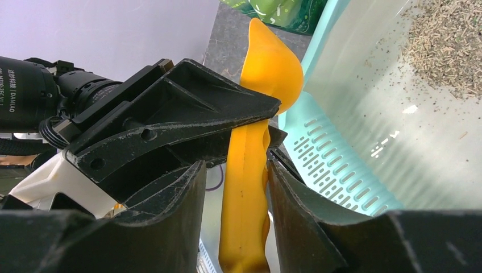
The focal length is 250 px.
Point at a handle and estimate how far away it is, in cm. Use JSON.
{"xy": [245, 219], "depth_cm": 11.0}
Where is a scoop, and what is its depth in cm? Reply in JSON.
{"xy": [271, 73], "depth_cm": 17.5}
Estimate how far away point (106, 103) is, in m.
0.16
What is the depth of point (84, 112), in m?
0.15
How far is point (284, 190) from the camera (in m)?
0.10
